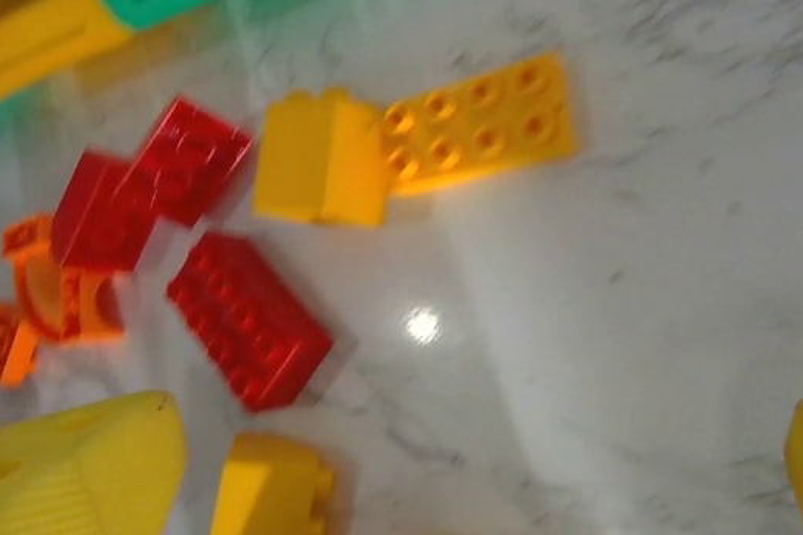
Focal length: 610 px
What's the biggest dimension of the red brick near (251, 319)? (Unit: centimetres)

6.5 centimetres

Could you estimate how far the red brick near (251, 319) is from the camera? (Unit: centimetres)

20.6 centimetres

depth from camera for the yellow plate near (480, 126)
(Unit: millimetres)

193 millimetres

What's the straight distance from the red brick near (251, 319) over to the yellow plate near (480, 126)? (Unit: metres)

0.101 metres

